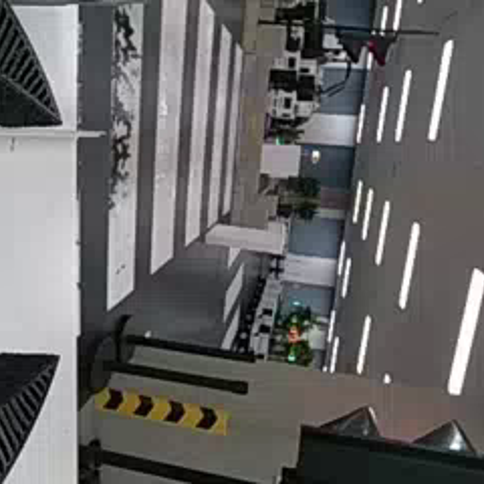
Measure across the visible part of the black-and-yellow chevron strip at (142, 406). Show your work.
Real size: about 78.1 cm
Opposite edges: (95, 396), (225, 424)
Apparent size = sqrt((225 - 95)^2 + (424 - 396)^2) = 133 px
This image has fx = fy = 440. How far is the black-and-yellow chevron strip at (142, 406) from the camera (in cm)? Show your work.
Depth = focal length * real size / apparent size = 440 * 78.1 / 133 = 258.4 cm
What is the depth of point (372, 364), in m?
7.799
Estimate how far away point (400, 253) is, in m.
6.862
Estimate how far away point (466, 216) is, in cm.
432.6
